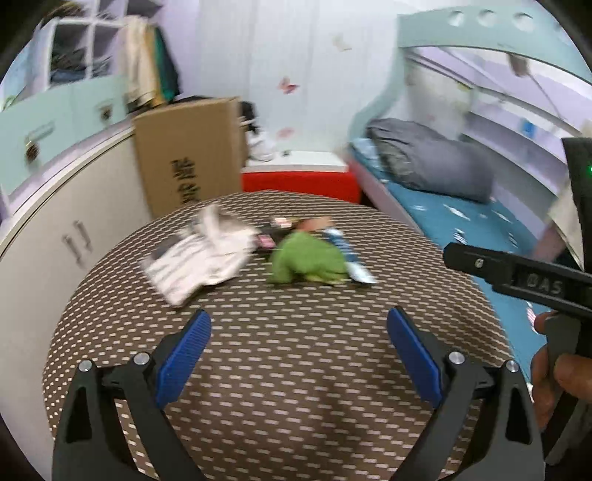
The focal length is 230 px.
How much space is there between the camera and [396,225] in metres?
0.35

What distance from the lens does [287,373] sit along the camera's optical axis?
17.0 centimetres

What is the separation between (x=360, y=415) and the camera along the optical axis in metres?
0.14

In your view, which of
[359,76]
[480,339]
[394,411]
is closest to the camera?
[394,411]

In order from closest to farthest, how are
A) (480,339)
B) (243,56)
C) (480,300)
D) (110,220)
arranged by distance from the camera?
(480,339) < (480,300) < (110,220) < (243,56)

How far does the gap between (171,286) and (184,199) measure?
2.916 feet

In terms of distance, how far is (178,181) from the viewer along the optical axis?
35.08 inches

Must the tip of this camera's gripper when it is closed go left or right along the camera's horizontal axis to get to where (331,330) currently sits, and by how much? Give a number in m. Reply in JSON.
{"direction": "right", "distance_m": 0.032}

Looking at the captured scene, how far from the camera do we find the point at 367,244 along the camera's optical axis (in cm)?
30.6

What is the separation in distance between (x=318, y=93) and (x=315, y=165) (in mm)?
554

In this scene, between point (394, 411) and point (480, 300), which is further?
point (480, 300)

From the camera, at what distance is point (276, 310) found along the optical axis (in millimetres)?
218

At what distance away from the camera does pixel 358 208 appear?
0.38m

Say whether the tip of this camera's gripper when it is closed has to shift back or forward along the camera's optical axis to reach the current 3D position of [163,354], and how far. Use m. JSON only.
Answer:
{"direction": "back", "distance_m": 0.061}

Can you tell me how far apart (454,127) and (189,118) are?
212.8cm

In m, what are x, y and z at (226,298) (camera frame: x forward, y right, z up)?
(0.223, -0.073, -0.053)

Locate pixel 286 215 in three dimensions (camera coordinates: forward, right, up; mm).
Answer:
(344, -17, 48)

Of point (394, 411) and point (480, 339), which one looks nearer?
point (394, 411)

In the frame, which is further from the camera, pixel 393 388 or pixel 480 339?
pixel 480 339

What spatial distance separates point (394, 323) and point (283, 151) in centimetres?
161.8

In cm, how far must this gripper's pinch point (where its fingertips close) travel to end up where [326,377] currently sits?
8.8

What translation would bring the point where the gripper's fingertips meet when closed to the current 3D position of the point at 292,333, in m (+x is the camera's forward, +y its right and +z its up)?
(0.070, -0.004, -0.045)

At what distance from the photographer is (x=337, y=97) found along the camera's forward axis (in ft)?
4.42

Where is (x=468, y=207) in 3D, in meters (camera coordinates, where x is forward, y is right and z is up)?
(1.110, 1.069, 0.246)

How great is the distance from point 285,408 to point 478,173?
1.65 m

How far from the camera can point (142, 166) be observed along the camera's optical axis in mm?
797

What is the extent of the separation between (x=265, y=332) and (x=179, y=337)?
12.6 centimetres
